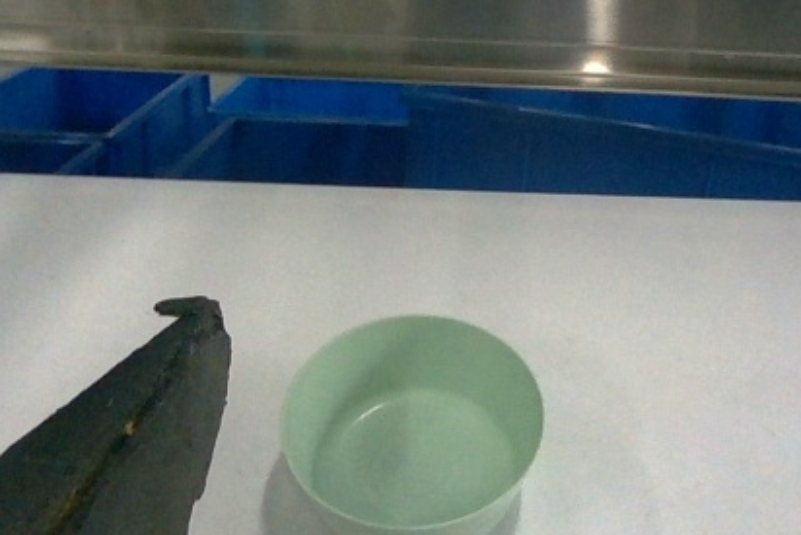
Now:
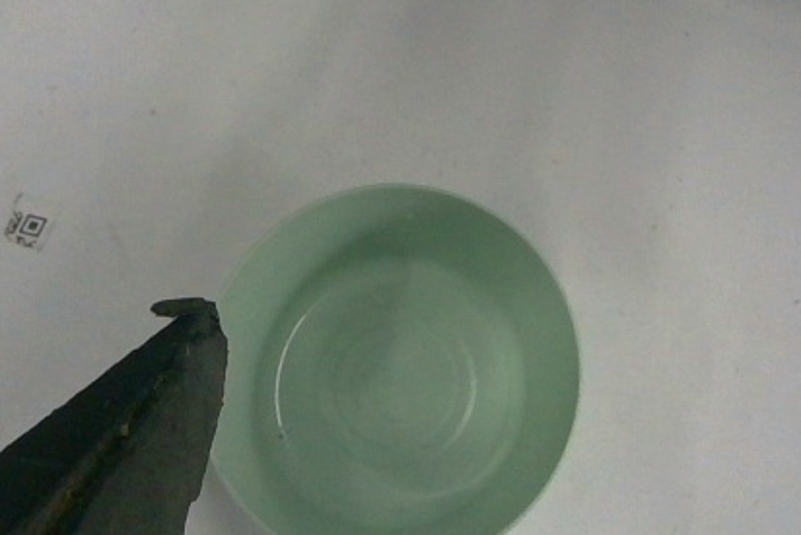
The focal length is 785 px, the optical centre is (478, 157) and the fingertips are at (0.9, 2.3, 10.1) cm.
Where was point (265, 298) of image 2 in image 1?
[317, 405]
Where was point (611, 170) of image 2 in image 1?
[527, 313]
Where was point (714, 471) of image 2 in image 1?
[662, 473]
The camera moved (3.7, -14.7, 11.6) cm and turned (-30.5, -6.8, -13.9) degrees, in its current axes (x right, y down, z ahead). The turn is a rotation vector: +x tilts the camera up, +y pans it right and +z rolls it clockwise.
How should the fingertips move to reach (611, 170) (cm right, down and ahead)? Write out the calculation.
In image 1: (527, 313)
Lens distortion: small
Corrected for the turn = (527, 313) rotated by (30.5, 6.8, 13.9) degrees = (639, -94)
Shift in y = -94 - 170 = -264 px
Pixels from centre = -94 - 157 = -251 px
Depth = (focal length * move down - pixels from centre * move ahead) / shift = (785 * (-14.7) - (-251) * 11.6) / (-264) = (-11539.5 - (-2911.6)) / (-264) = -8627.9 / (-264) = 32.7 cm
Right of the camera = (x - centre x) * depth / focal length = (611 - 478) * 32.7 / 785 = 5.5 cm
Down from the camera = (y - centre y) * depth / focal length = (170 - 157) * 32.7 / 785 = 0.5 cm
Offset = (right, down, depth) - fingertips = (5.5, 0.5, 32.7) - (0.9, 2.3, 10.1) = (4.6, -1.8, 22.6) cm
Between the fingers? no
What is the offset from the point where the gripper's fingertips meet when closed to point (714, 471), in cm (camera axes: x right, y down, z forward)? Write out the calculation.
In image 1: (662, 473)
Lens distortion: small
Corrected for the turn = (662, 473) rotated by (30.5, 6.8, 13.9) degrees = (718, 89)
Shift in y = 89 - 471 = -382 px
Pixels from centre = 89 - 157 = -68 px
Depth = (focal length * move down - pixels from centre * move ahead) / shift = (785 * (-14.7) - (-68) * 11.6) / (-382) = (-11539.5 - (-788.8)) / (-382) = -10750.7 / (-382) = 28.1 cm
Right of the camera = (x - centre x) * depth / focal length = (714 - 478) * 28.1 / 785 = 8.4 cm
Down from the camera = (y - centre y) * depth / focal length = (471 - 157) * 28.1 / 785 = 11.2 cm
Offset = (right, down, depth) - fingertips = (8.4, 11.2, 28.1) - (0.9, 2.3, 10.1) = (7.5, 8.9, 18.0) cm
Between the fingers? no
